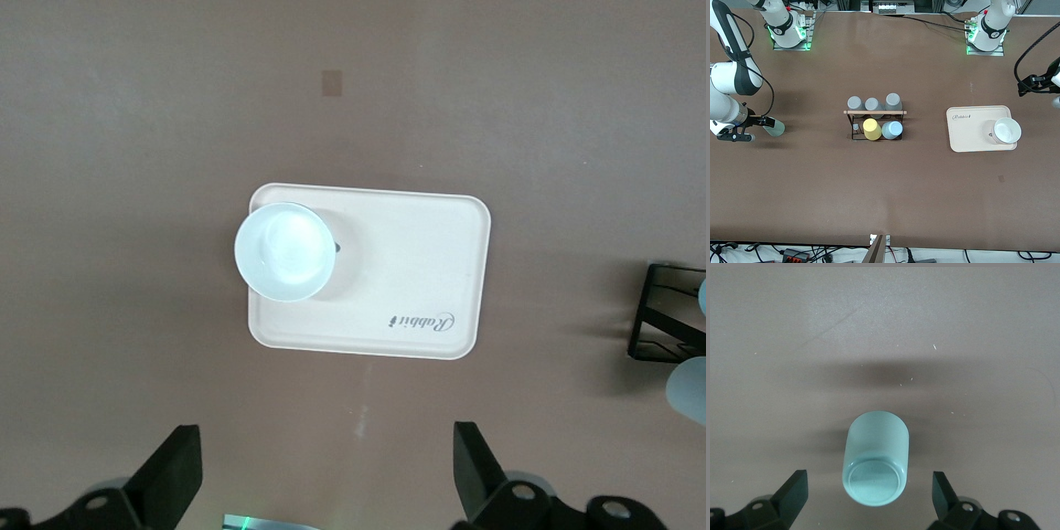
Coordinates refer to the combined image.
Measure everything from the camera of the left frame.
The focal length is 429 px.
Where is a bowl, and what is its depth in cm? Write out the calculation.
Location: (284, 252)
Edge pixels: (235, 239), (334, 264)
Apparent span = sqrt((334 - 235)^2 + (264 - 239)^2) = 102 px
True span: about 12.1 cm
Depth = focal length * true span / apparent span = 429 * 12.1 / 102 = 50.9 cm
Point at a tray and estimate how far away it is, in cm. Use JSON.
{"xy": [419, 277], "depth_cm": 56.6}
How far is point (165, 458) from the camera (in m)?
0.125
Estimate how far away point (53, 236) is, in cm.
57.0
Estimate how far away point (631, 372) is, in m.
0.586
